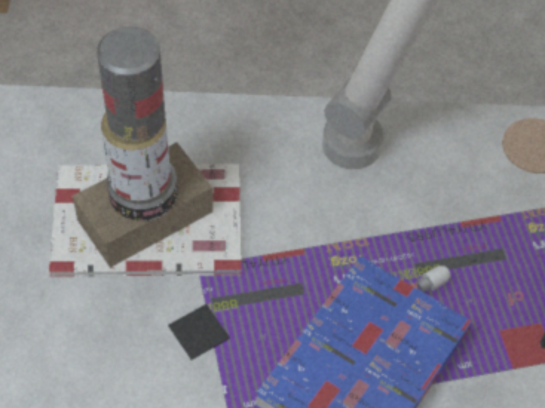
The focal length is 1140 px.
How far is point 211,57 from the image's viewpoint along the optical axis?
2753 mm

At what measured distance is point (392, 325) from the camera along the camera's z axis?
135.5 cm

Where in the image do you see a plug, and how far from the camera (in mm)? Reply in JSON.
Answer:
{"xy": [432, 279], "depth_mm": 1403}

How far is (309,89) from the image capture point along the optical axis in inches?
106.48

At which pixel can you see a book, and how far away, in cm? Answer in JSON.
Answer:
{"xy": [363, 365], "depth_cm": 132.5}

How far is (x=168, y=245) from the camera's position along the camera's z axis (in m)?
1.430

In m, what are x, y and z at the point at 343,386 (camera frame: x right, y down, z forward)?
(0.082, 0.210, 1.309)

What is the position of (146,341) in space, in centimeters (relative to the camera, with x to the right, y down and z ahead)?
(-15.3, 16.7, 136.9)

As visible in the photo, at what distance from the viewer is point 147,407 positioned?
132.2cm

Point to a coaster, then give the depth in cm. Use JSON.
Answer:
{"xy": [536, 146], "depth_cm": 154.5}

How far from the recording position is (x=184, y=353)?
1362 mm

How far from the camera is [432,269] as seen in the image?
4.646 ft

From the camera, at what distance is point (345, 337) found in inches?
52.93
